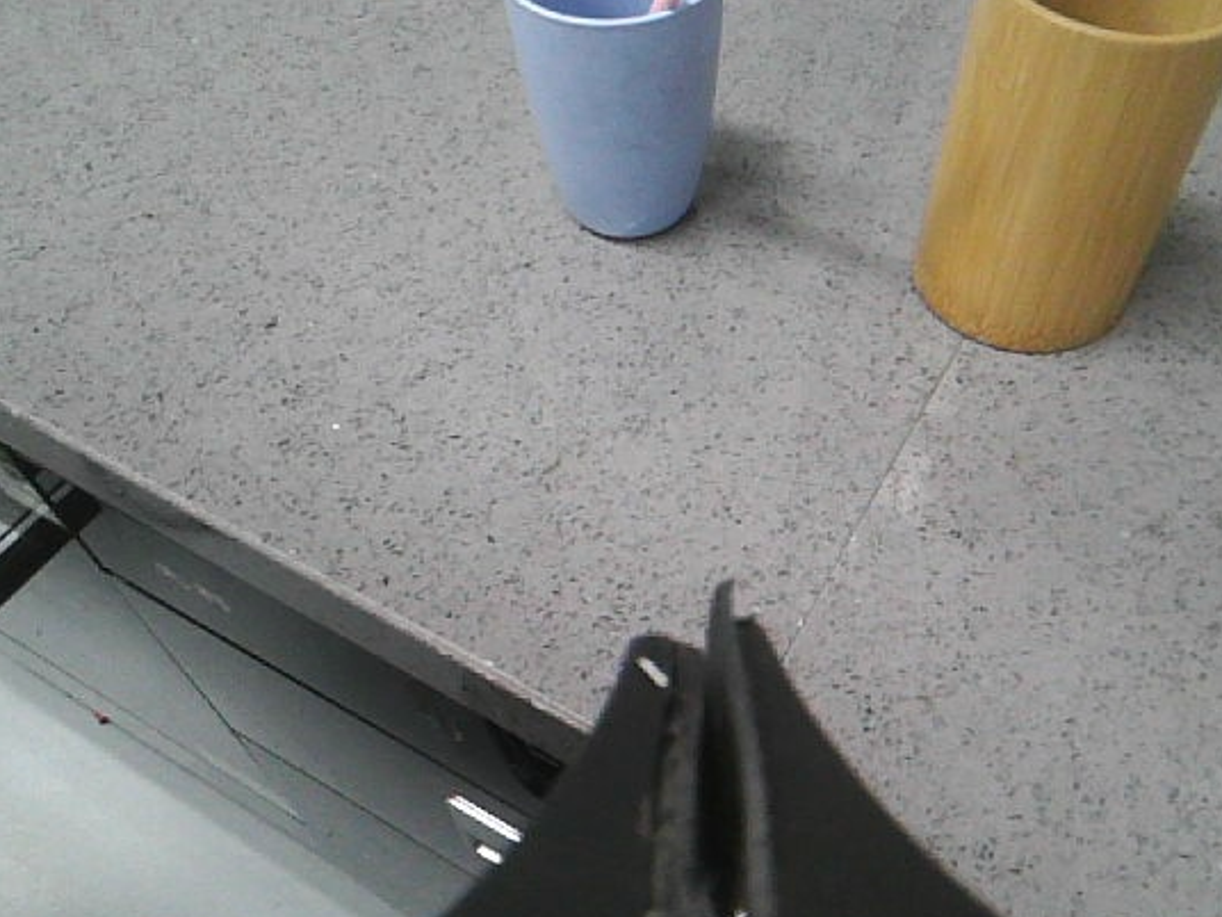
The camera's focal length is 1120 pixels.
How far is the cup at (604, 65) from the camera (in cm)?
39.6
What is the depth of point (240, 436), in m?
0.393
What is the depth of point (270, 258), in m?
0.451
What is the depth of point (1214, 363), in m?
0.411
